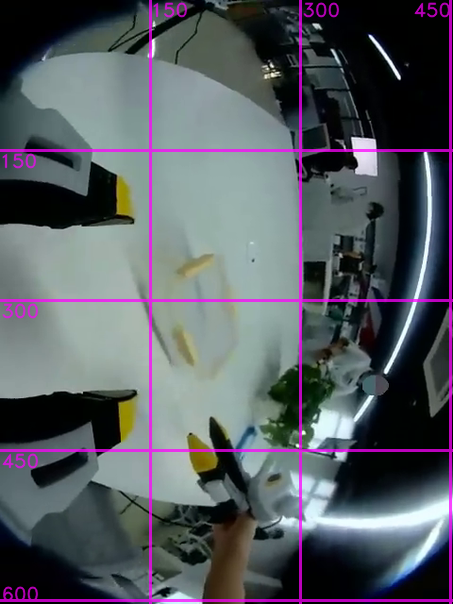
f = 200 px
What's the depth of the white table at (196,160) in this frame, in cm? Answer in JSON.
{"value_cm": 27.9}
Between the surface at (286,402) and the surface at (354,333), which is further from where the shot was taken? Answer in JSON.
{"value": "surface at (354,333)"}
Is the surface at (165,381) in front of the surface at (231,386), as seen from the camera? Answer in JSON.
{"value": true}
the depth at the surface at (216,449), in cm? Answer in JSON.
{"value_cm": 25.3}
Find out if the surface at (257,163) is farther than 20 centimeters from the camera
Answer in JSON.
{"value": true}
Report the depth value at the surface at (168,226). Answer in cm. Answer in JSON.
{"value_cm": 26.9}
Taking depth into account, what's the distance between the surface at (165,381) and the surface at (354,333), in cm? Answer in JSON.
{"value_cm": 548.1}
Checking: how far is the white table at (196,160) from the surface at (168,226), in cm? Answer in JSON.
{"value_cm": 14.3}
